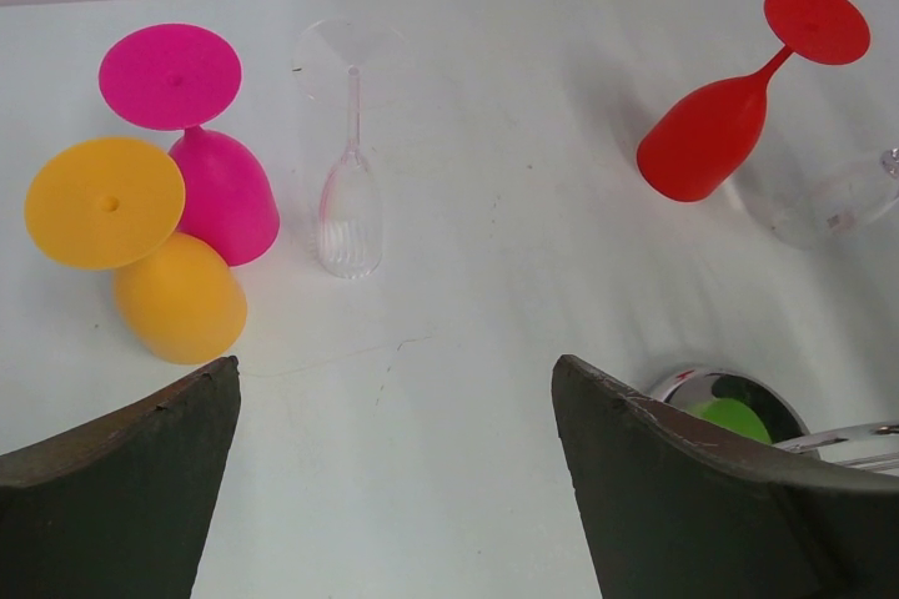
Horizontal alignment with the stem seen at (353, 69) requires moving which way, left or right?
For the stem seen at (353, 69), it's left.
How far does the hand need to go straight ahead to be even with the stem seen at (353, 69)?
Roughly 177 mm ahead of the tips.
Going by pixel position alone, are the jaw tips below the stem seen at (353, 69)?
Yes.
